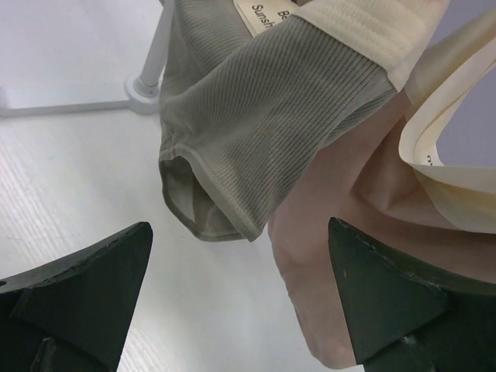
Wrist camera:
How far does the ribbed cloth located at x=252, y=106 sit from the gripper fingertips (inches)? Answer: Approx. 2 inches
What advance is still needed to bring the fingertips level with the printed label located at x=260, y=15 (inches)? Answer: Approx. 3 inches
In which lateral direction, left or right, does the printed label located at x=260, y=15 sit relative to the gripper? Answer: Right
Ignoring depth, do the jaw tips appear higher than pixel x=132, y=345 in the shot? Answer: Yes
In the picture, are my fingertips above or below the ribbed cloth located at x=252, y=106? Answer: Below
